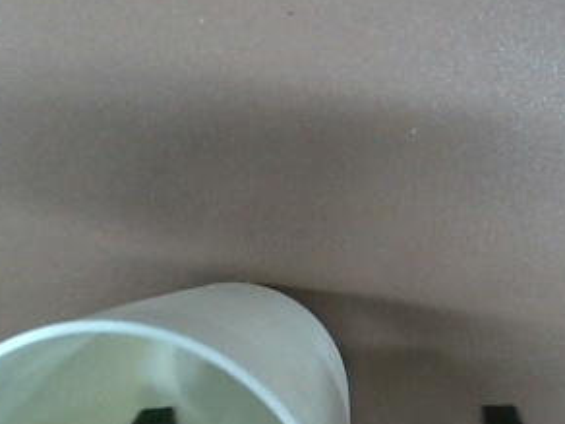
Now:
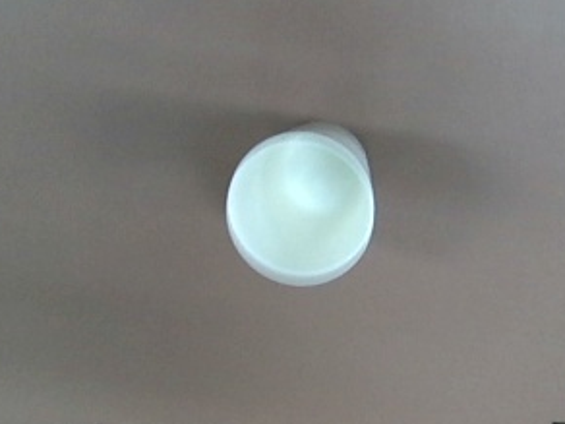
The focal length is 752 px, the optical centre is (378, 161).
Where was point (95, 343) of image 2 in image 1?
out of view
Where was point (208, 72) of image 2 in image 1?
out of view
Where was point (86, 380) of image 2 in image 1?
out of view
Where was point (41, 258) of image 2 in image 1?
out of view
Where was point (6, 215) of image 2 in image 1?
out of view
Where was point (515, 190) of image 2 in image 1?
out of view
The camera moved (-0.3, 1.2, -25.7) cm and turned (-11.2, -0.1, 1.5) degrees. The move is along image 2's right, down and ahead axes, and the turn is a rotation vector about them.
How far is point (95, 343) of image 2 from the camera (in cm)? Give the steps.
In image 1: out of view, so can't triangulate
Estimated depth ≈ 49.4 cm
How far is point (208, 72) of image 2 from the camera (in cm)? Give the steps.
In image 1: out of view, so can't triangulate
Estimated depth ≈ 44.7 cm
